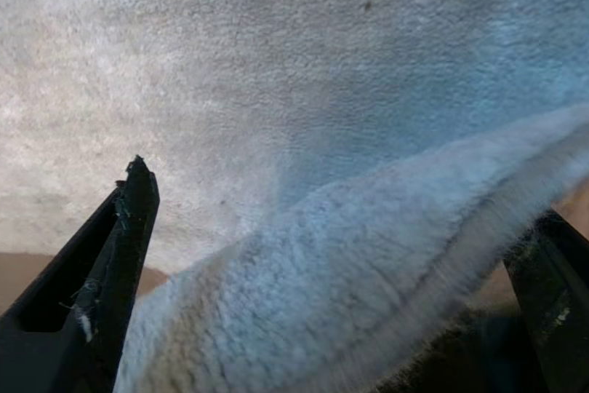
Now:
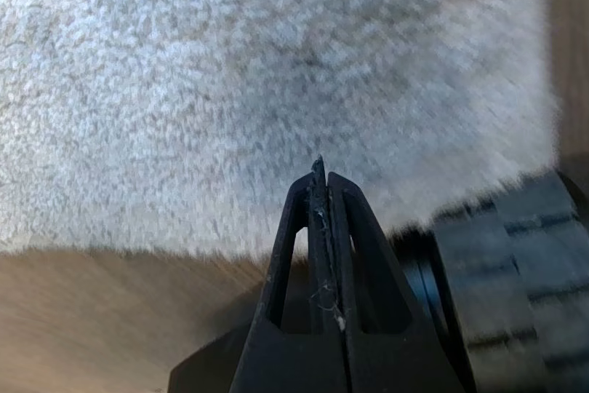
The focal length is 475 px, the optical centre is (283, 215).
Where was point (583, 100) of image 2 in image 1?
out of view
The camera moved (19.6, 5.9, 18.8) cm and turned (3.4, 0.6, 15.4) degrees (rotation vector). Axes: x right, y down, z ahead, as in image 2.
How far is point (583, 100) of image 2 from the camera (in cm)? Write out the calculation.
In image 1: out of view, so can't triangulate
Estimated depth ≈ 25.0 cm
